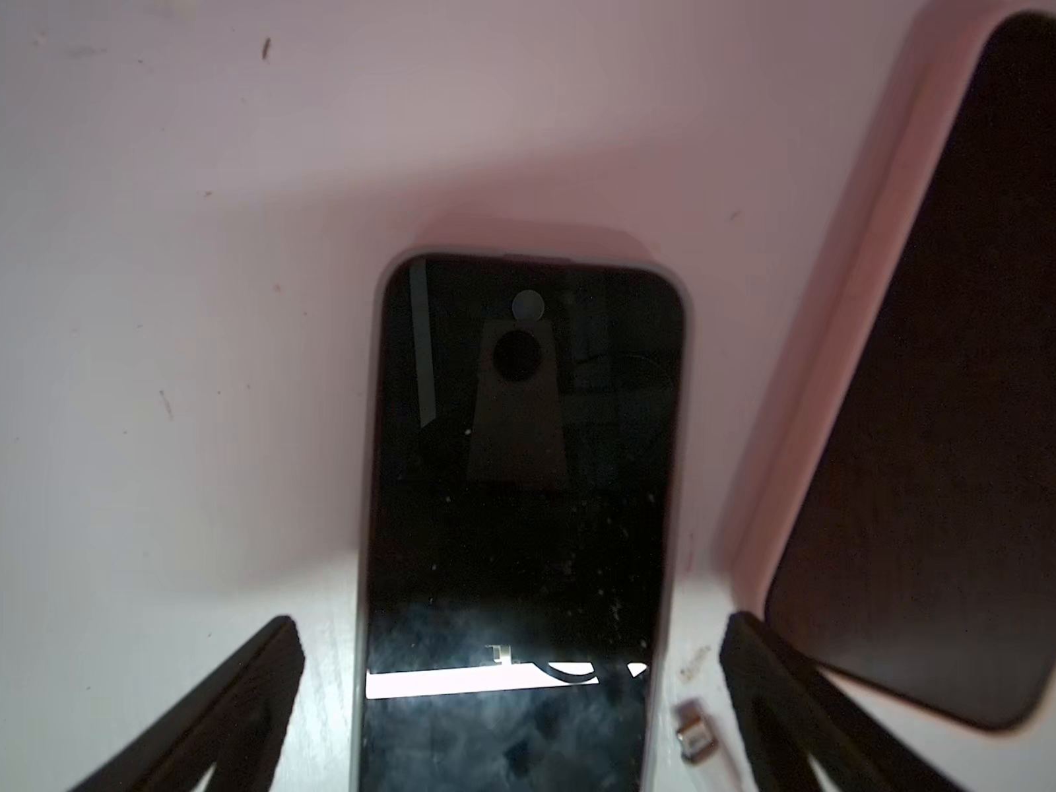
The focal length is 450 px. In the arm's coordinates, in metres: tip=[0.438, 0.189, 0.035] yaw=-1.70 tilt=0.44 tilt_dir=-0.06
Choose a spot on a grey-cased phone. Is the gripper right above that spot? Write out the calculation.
Grey-cased phone: pixel (525, 479)
Going straight down, the gripper lands at: (510, 603)
Gap right in the picture ≈ 0.003 m
Gap up in the picture ≈ 0.029 m
Picture right, in the arm's axes = (cos(yaw), sin(yaw)) = (cos(-1.70), sin(-1.70)) = (-0.129, -0.992)
Picture up, in the arm's axes = (-sin(yaw), cos(yaw)) = (0.992, -0.129)
Move = gap right * picture right + gap up * picture up = 0.003 * (-0.129, -0.992) + 0.029 * (0.992, -0.129) = (0.028, -0.007) m
Goal = tip + move = (0.438, 0.189) + (0.028, -0.007) = (0.466, 0.182) m
Length of the move = sqrt(0.028^2 + (-0.007)^2) = 0.029 m
Lined up (within 0.02 m)? 0.029 >= 0.02, so no
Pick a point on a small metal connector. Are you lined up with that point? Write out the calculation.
Small metal connector: pixel (694, 740)
Going straight down, the gripper lands at: (510, 603)
Gap right in the picture ≈ 0.049 m
Gap up in the picture ≈ -0.039 m
Picture right, in the arm's axes = (cos(yaw), sin(yaw)) = (cos(-1.70), sin(-1.70)) = (-0.129, -0.992)
Picture up, in the arm's axes = (-sin(yaw), cos(yaw)) = (0.992, -0.129)
Move = gap right * picture right + gap up * picture up = 0.049 * (-0.129, -0.992) + (-0.039) * (0.992, -0.129) = (-0.045, -0.044) m
Goal = tip + move = (0.438, 0.189) + (-0.045, -0.044) = (0.393, 0.145) m
Length of the move = sqrt((-0.045)^2 + (-0.044)^2) = 0.063 m
Lined up (within 0.02 m)? 0.063 >= 0.02, so no
